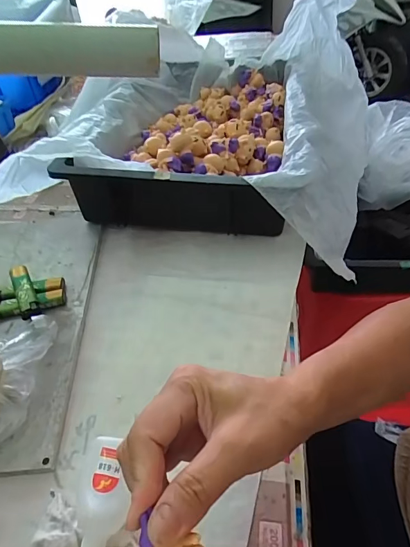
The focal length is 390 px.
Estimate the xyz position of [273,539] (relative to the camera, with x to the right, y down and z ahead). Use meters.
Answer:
(0.048, 0.188, 0.277)

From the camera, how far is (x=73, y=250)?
1.684 ft

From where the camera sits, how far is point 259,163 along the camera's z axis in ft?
1.71

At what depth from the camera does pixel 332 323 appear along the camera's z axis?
74.6 centimetres

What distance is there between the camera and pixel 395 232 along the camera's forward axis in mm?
730

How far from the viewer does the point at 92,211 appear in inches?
20.81

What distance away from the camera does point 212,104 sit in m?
0.69

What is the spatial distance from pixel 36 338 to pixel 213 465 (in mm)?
257

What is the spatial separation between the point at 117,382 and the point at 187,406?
0.17 m

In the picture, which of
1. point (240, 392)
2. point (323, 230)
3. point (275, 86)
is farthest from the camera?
point (275, 86)

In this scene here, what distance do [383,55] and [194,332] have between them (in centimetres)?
228.9

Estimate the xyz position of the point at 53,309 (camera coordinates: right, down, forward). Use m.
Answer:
(-0.168, 0.040, 0.435)

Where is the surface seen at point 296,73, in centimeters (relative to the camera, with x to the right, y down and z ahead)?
(15.2, -33.3, 65.2)

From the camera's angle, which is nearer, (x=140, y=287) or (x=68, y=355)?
(x=68, y=355)

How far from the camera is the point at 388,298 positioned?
722 millimetres

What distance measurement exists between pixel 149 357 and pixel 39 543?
0.563ft

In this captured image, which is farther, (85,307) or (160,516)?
(85,307)

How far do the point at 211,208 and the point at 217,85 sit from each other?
0.38m

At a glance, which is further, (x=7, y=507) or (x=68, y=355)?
(x=68, y=355)

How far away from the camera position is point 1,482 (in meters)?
0.32

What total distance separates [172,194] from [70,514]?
339 mm

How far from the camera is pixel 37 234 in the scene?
54.3cm

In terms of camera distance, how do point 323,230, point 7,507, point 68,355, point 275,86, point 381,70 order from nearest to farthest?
1. point 7,507
2. point 68,355
3. point 323,230
4. point 275,86
5. point 381,70
